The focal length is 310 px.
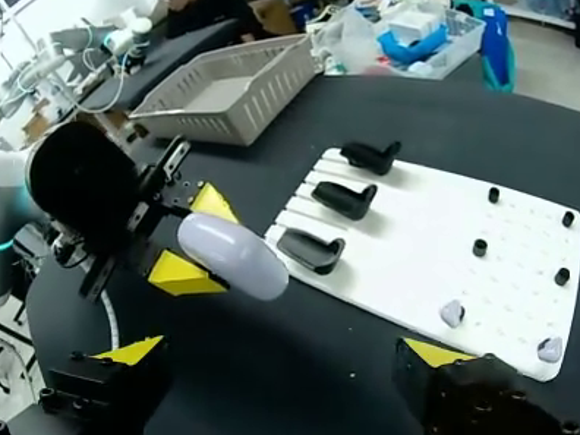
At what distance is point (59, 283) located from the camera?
45.2cm

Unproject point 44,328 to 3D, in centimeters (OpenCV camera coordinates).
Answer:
(-43.6, 19.4, 39.5)

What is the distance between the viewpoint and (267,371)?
23.9 cm

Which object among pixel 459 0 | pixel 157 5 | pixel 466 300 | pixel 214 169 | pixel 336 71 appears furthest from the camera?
pixel 157 5

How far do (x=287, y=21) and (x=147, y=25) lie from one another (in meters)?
1.894

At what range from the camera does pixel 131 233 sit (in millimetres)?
185

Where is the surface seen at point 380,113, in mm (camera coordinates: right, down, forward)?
(123, -142, 392)

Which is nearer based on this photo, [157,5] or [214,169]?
[214,169]

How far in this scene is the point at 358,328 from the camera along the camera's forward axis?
234mm

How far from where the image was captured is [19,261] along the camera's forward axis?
145.2 centimetres

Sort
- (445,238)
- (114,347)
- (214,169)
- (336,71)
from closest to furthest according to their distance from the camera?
1. (445,238)
2. (114,347)
3. (214,169)
4. (336,71)

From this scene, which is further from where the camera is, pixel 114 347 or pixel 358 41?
pixel 358 41

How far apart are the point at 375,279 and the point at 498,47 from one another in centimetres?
123.9

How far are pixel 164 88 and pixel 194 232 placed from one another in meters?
0.627

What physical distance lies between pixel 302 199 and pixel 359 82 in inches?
10.13

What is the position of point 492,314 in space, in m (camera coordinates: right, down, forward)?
(0.154, 0.072, 0.189)

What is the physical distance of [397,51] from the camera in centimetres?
65.3

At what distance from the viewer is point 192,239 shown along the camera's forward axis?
0.132 metres

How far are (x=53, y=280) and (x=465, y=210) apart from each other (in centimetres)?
67.6

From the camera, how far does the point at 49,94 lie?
89.01 inches

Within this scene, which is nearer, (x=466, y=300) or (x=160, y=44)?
(x=466, y=300)

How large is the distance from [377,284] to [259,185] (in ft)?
0.673

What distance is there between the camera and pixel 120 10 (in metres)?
3.314
